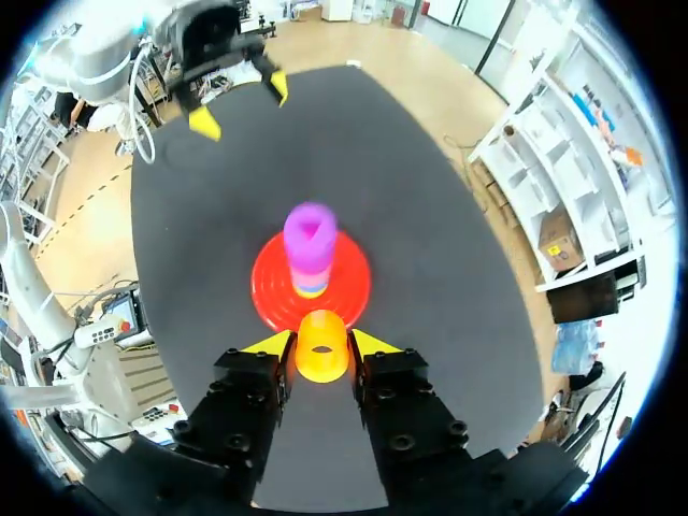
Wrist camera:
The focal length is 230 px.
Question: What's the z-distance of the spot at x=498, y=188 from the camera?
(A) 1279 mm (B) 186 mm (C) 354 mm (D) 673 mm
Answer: (A) 1279 mm

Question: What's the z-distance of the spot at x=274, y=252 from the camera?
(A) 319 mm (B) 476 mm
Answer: (A) 319 mm

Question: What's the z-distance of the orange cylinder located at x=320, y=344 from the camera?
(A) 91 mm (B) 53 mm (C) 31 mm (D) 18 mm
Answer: (A) 91 mm

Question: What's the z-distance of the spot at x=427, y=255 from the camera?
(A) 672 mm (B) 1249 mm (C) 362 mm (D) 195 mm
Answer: (C) 362 mm

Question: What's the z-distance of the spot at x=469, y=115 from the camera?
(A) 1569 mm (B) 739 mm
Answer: (A) 1569 mm

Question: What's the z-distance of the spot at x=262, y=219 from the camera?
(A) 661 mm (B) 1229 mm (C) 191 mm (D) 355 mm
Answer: (D) 355 mm

